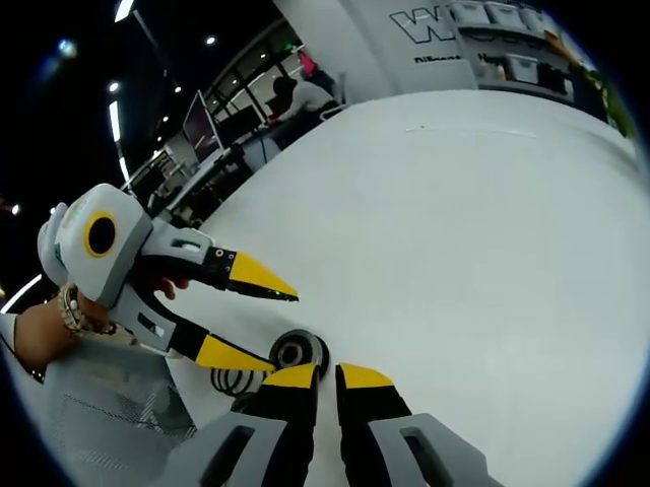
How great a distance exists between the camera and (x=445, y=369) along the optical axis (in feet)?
0.336

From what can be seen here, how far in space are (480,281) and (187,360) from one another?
30.8 centimetres

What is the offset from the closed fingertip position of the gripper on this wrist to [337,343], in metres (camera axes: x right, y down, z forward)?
(0.003, 0.000, 0.021)

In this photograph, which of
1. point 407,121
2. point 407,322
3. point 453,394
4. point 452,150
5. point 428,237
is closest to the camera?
point 453,394

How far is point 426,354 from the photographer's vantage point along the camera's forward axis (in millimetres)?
114

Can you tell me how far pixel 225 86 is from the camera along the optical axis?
2822 millimetres

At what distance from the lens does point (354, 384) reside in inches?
3.21

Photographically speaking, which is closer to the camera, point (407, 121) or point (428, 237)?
point (428, 237)

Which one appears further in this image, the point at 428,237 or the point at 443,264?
the point at 428,237

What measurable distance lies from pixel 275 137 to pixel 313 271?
6.411 ft

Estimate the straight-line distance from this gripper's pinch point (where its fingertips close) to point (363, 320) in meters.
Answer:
0.037

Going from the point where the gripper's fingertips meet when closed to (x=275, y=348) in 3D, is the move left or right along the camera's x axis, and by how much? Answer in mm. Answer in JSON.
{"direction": "left", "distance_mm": 41}

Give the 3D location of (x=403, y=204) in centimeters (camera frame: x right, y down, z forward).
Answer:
(8.2, -5.8, 21.7)

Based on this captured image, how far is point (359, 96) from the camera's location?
5.425ft

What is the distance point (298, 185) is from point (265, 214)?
0.083m

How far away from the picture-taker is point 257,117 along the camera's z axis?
7.330ft

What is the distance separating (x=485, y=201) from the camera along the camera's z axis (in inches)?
6.64

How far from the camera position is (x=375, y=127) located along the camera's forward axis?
45.9 cm

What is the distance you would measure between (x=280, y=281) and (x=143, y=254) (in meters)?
0.110

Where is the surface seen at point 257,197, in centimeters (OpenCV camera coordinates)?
(-15.2, -13.2, 43.3)

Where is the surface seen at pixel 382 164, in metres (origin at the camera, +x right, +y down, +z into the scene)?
(0.083, -0.143, 0.299)

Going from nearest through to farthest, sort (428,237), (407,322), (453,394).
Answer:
(453,394) < (407,322) < (428,237)

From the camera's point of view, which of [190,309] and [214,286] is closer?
[214,286]

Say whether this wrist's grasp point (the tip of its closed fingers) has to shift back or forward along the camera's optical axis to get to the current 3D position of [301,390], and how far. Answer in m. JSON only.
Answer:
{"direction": "back", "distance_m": 0.054}

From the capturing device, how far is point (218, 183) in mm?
2573

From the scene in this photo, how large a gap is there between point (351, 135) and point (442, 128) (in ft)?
0.759

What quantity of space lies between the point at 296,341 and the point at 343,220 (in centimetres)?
14.9
